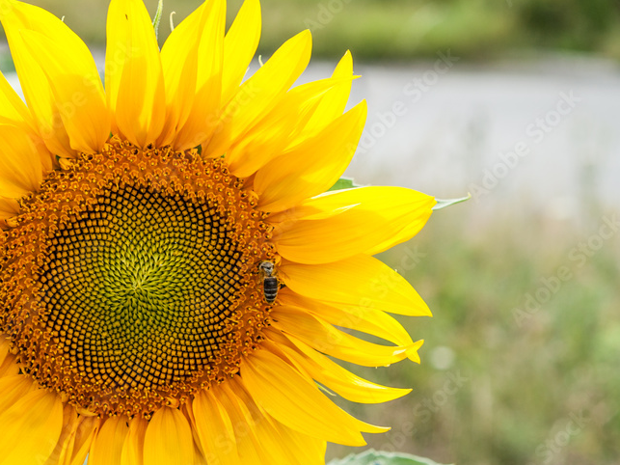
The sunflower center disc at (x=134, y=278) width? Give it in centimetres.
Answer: Around 8.3 centimetres, I'd say.
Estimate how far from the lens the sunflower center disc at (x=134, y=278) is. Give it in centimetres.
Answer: 39.6 centimetres.
